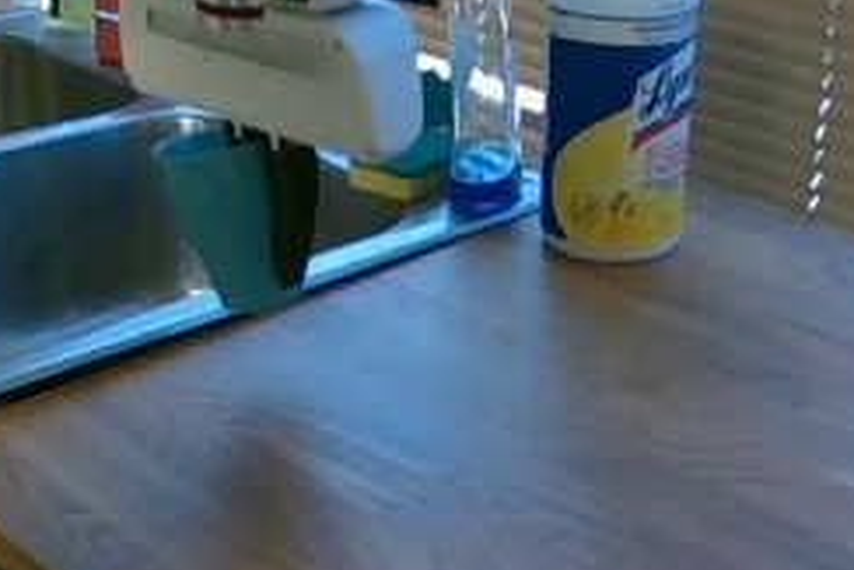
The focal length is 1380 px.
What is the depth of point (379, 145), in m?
0.69
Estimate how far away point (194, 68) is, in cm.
75.2
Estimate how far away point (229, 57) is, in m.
0.73
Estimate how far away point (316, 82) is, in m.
0.70
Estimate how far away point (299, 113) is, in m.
0.72
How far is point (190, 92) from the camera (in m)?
0.76
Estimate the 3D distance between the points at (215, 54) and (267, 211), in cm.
9.1
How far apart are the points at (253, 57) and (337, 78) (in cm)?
6.1
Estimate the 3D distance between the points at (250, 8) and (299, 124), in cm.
6.2
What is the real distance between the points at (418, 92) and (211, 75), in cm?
12.8
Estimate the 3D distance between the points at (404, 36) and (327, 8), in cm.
4.4
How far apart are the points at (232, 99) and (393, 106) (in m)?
0.11
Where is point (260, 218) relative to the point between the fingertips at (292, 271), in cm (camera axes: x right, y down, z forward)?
-1.4, -2.7, -2.2
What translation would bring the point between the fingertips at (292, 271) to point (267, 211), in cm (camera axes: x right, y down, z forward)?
-0.9, -3.0, -2.9
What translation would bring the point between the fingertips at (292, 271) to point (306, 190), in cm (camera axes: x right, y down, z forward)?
1.4, -4.0, -3.8
